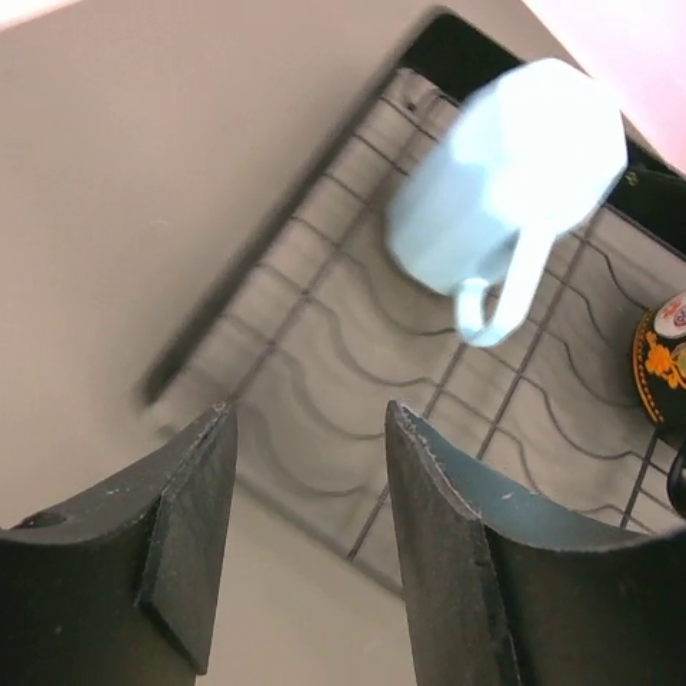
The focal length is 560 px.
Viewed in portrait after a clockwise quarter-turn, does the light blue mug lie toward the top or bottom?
Bottom
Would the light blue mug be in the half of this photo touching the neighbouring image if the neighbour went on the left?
No
